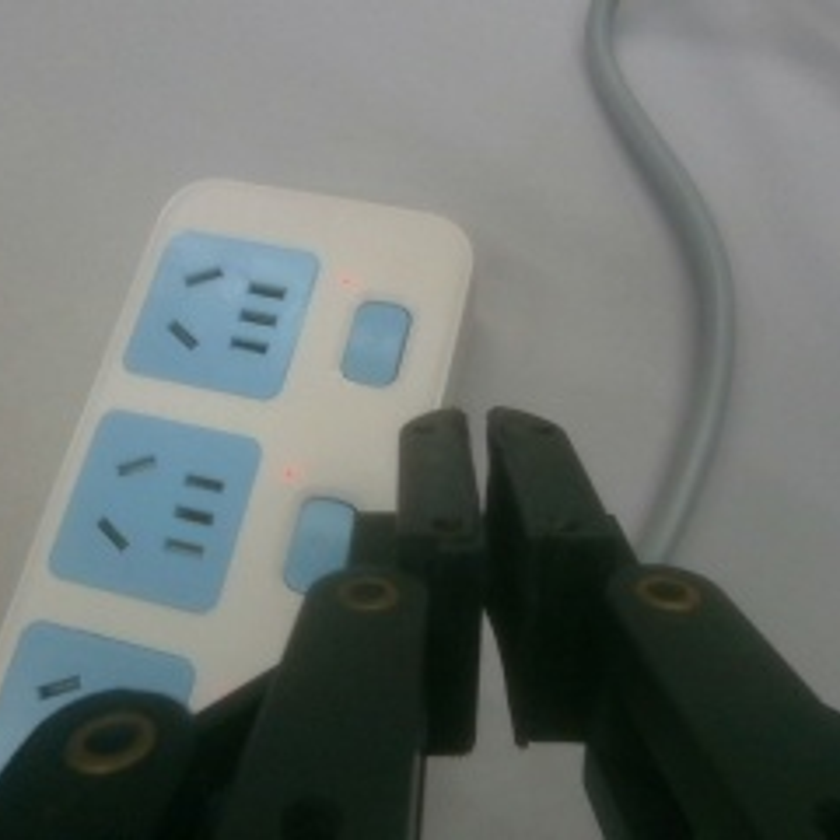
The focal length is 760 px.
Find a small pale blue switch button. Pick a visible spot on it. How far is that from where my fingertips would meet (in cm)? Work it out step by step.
Where the fingertips would meet: at (468, 464), depth ≈ 11.2 cm
Small pale blue switch button: at (379, 323), depth ≈ 15.4 cm
Forward = object depth - fingertip depth = 15.4 - 11.2 = 4.2 cm
Right of the fingertips ≈ -1.5 cm
Down from the fingertips ≈ -2.6 cm
Straight-line distance = √(forward² + right² + down²) = √(4.2² + (-1.5)² + (-2.6)²) = 5.2 cm
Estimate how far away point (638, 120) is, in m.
0.20
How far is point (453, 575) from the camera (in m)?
0.07
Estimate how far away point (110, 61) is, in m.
0.22
